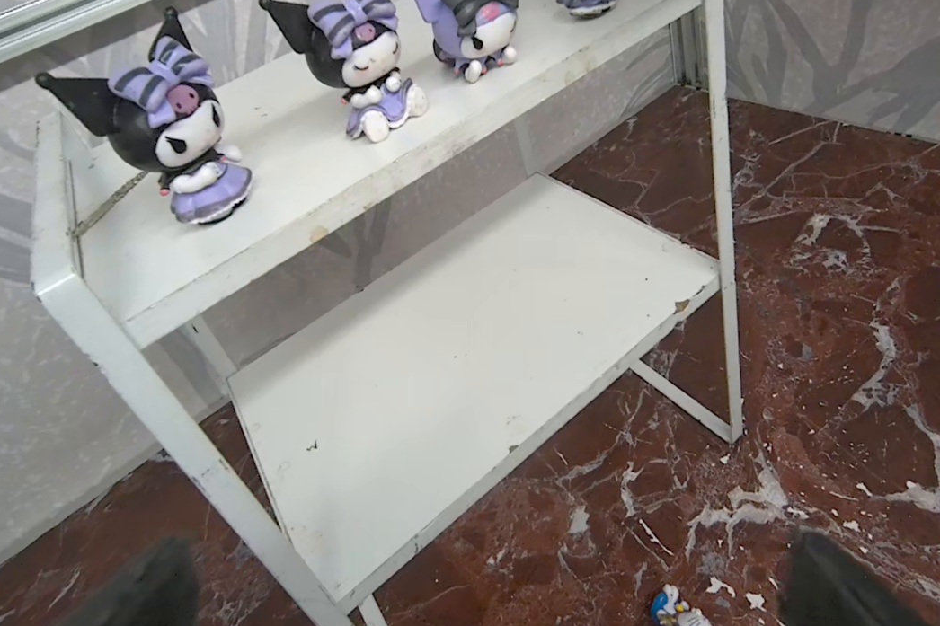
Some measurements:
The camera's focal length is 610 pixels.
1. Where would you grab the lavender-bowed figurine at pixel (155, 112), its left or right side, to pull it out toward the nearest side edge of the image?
Left
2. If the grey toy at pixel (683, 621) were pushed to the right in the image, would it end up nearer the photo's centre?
No
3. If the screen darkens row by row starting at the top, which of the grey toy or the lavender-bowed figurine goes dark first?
The lavender-bowed figurine
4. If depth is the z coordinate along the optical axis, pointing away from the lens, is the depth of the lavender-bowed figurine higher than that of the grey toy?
No
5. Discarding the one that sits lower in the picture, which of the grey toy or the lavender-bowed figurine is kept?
The lavender-bowed figurine
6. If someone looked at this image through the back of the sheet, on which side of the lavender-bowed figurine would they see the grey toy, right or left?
Left
